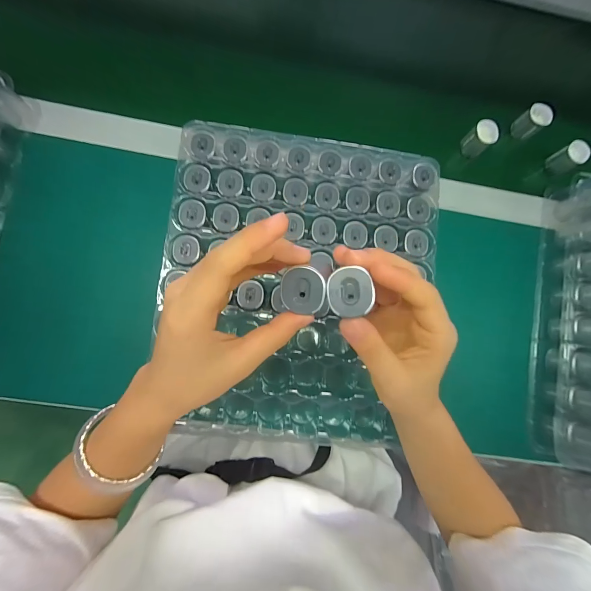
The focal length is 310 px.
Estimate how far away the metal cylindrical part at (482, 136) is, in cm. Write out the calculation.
Edges: (495, 122), (464, 156)
Physical size: about 6.1 cm
Apparent size = sqrt((495 - 464)^2 + (156 - 122)^2) = 46 px
Depth = focal length * physical size / apparent size = 310 * 6.1 / 46 = 41.1 cm
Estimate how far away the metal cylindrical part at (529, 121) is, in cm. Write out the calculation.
Edges: (514, 138), (550, 106)
Physical size: about 6.5 cm
Apparent size = sqrt((550 - 514)^2 + (138 - 106)^2) = 48 px
Depth = focal length * physical size / apparent size = 310 * 6.5 / 48 = 42.0 cm
